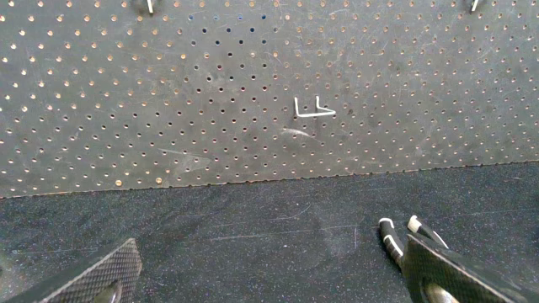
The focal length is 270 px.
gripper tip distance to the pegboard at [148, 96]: 27.8 cm
